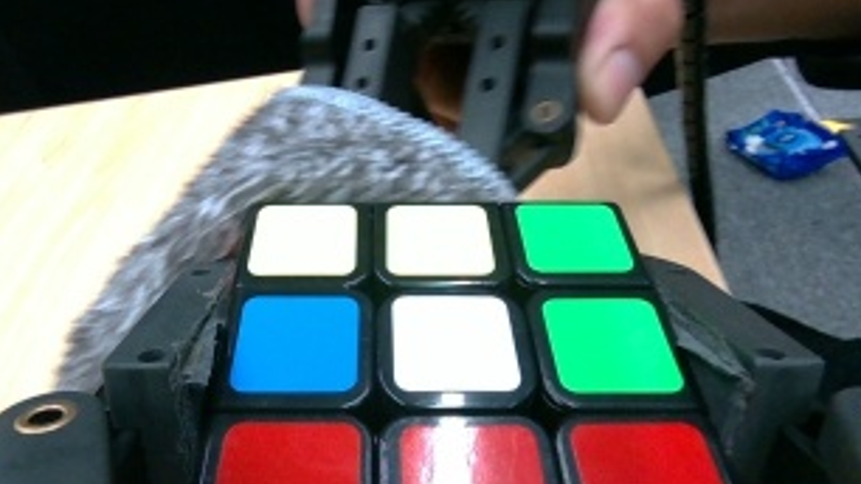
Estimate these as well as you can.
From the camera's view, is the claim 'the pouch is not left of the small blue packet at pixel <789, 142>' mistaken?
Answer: Yes.
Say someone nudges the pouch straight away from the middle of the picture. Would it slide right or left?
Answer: Left.
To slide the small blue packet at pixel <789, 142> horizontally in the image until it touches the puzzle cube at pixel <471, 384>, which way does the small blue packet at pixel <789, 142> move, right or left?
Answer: Left.
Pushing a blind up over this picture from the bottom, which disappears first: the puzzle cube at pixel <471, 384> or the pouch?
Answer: The puzzle cube.
